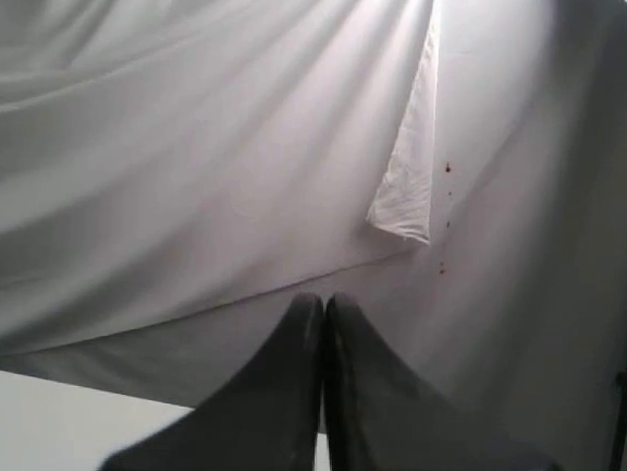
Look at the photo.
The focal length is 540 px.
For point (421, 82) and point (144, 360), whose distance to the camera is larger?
point (144, 360)
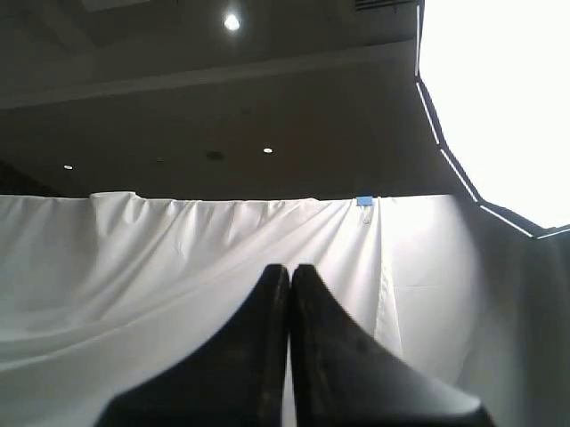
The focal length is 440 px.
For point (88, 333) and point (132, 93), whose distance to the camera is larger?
point (132, 93)
